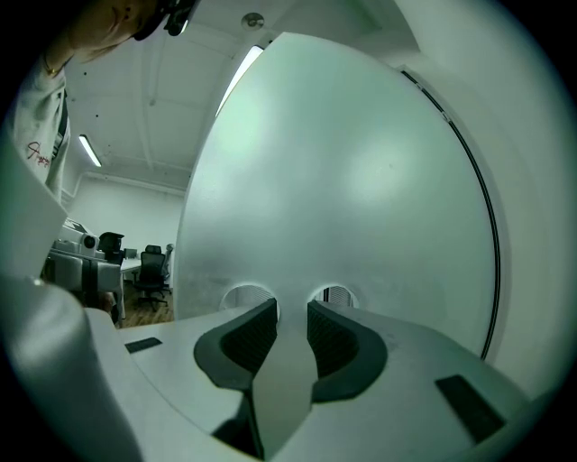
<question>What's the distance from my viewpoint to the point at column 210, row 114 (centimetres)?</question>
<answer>190.7 cm</answer>
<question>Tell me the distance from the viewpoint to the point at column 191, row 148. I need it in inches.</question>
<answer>99.6 in</answer>
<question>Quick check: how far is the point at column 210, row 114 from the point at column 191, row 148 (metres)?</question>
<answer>1.063 m</answer>
